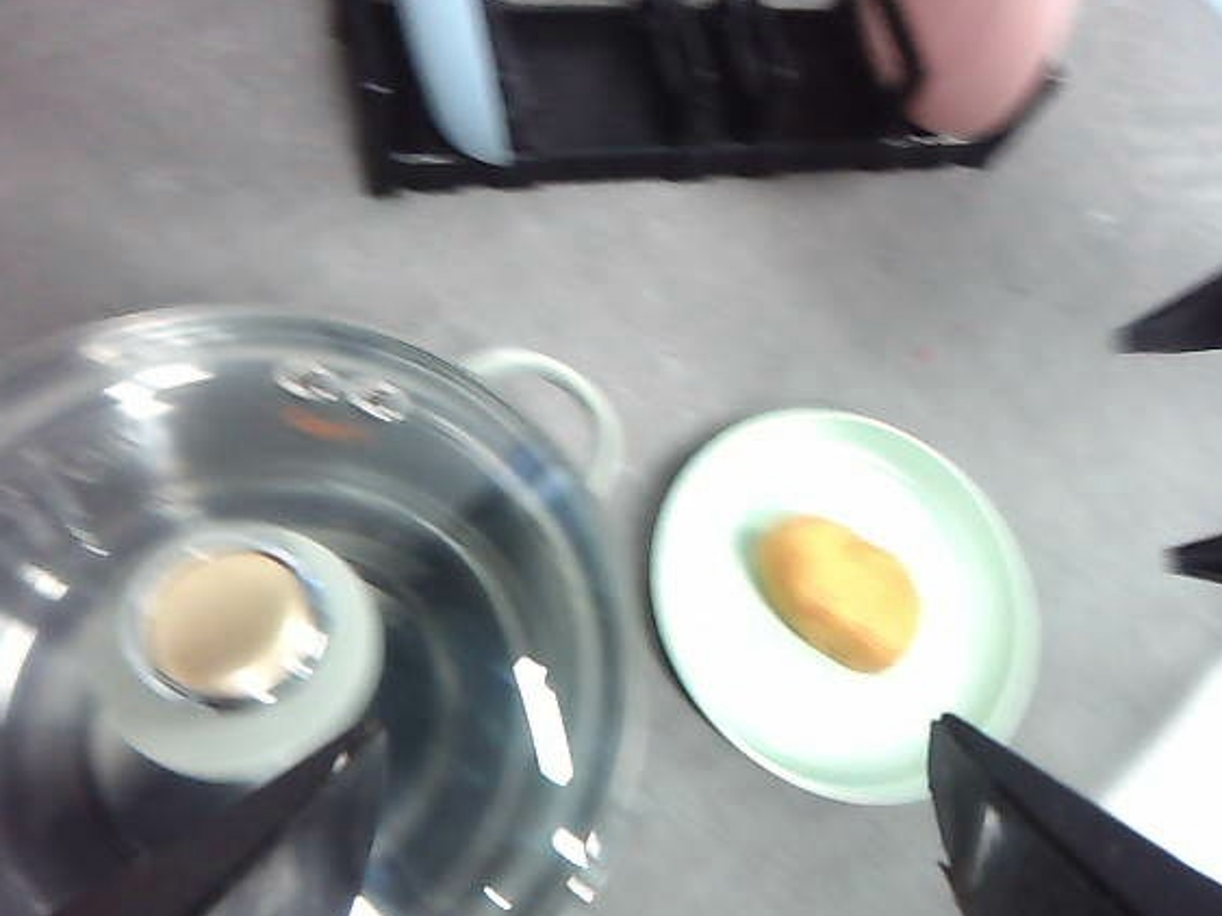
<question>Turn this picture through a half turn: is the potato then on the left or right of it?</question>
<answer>left</answer>
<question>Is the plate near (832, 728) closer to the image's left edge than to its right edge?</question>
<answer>no</answer>
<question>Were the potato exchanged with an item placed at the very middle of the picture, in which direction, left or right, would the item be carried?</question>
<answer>right</answer>
